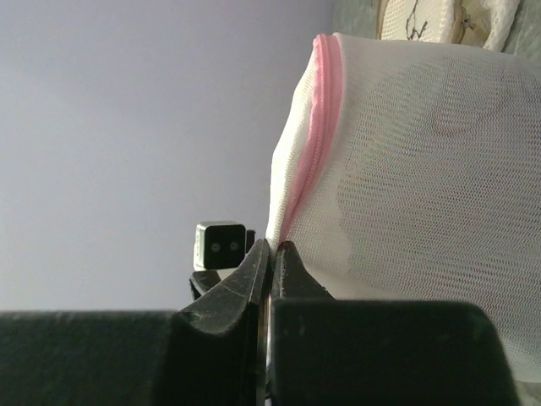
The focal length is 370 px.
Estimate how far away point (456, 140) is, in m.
0.14
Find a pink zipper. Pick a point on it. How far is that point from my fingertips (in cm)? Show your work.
Where the fingertips would meet: pixel (277, 247), depth ≈ 14.9 cm
Pink zipper: pixel (325, 44), depth ≈ 14.4 cm
Ahead = object depth - fingertip depth = 14.4 - 14.9 = -0.5 cm
Right of the fingertips ≈ 1.9 cm
Down from the fingertips ≈ -8.0 cm
Total distance = sqrt(ahead^2 + right^2 + down^2) = sqrt((-0.5)^2 + 1.9^2 + (-8.0)^2) = 8.2 cm
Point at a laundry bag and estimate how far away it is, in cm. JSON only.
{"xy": [457, 182], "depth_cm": 13.8}
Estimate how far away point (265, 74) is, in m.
0.85
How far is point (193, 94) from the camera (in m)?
0.83
